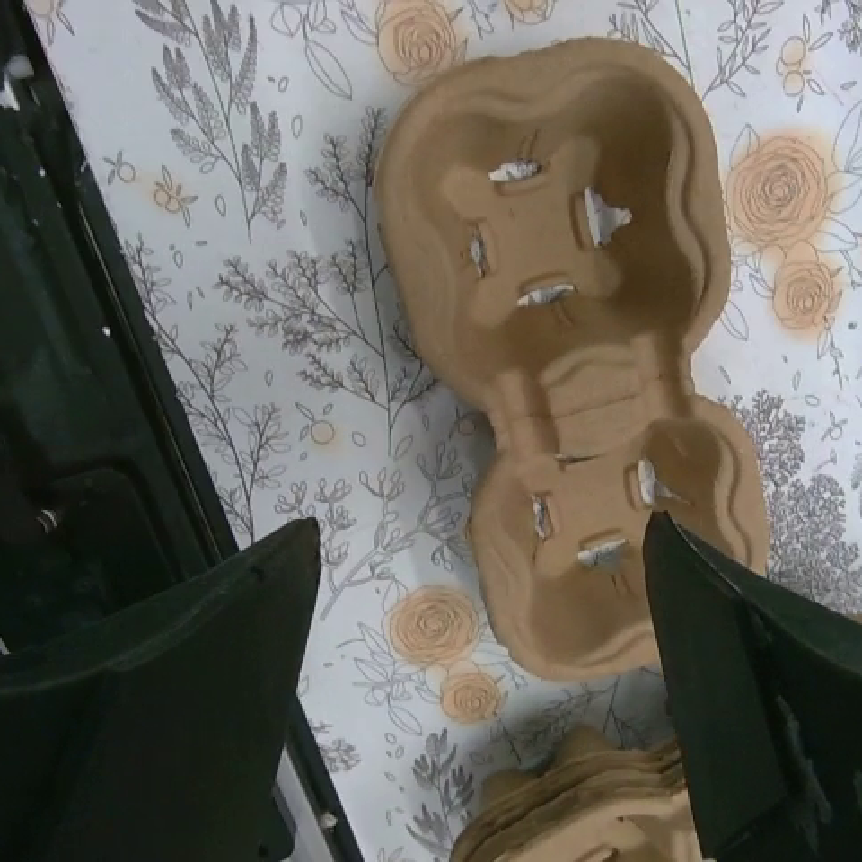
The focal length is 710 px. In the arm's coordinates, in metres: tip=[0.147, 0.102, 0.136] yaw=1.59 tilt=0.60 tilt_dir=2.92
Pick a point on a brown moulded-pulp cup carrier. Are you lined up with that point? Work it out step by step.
Brown moulded-pulp cup carrier: at (548, 189)
Spot straight below the gripper: (431, 394)
Offset right in the picture: about 0.043 m
Offset up in the picture: about 0.074 m
Picture right, in the arm's axes = (cos(yaw), sin(yaw)) = (cos(1.59), sin(1.59)) = (-0.019, 1.000)
Picture up, in the arm's axes = (-sin(yaw), cos(yaw)) = (-1.000, -0.019)
Move = offset right * picture right + offset up * picture up = 0.043 * (-0.019, 1.000) + 0.074 * (-1.000, -0.019) = (-0.075, 0.042) m
New position = tip + move = (0.147, 0.102) + (-0.075, 0.042) = (0.072, 0.144) m
Distance to move = sqrt((-0.075)^2 + 0.042^2) = 0.086 m
Lined up (within 0.02 m)? 0.086 >= 0.02, so no
